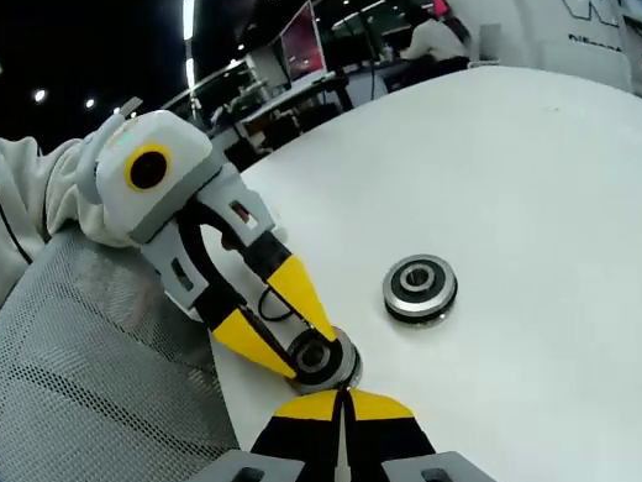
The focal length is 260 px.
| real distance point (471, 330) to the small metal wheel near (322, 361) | 3 inches |
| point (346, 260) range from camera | 8 inches |
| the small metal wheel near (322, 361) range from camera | 5 inches |
